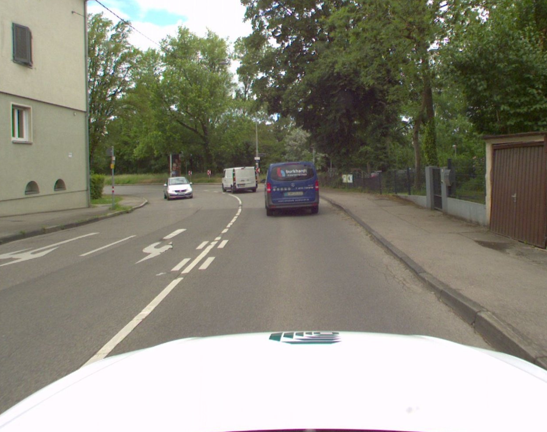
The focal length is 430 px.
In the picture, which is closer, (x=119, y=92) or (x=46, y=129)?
(x=46, y=129)

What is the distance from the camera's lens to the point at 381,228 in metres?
10.1

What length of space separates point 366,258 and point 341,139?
20989 mm

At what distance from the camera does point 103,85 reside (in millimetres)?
39145

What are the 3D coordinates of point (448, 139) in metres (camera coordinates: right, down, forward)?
(25.73, -11.01, 60.14)

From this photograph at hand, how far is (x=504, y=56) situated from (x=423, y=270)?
19.4ft

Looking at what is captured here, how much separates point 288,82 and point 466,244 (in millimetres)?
21248

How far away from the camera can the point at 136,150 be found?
6084 cm

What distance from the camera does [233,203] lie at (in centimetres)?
2100

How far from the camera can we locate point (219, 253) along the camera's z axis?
8383 millimetres

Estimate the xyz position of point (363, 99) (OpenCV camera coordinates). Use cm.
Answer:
(589, -747, 2677)

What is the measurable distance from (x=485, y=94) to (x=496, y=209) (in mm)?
2569

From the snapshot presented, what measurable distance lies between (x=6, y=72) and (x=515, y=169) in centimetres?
1703

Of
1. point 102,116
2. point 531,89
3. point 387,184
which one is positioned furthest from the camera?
point 102,116

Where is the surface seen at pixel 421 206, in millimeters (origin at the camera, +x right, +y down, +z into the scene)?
(5138, -356, 14497)

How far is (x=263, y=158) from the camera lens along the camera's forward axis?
54.3 metres

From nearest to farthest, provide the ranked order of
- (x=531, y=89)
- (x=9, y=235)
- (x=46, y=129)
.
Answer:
(x=531, y=89), (x=9, y=235), (x=46, y=129)

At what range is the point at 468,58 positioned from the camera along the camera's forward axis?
8.72 metres

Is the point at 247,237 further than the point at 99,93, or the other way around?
the point at 99,93

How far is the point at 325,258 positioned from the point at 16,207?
14319 millimetres

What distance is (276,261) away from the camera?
738 centimetres

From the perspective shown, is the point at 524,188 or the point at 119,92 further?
the point at 119,92

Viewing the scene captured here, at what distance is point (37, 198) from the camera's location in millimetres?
18233
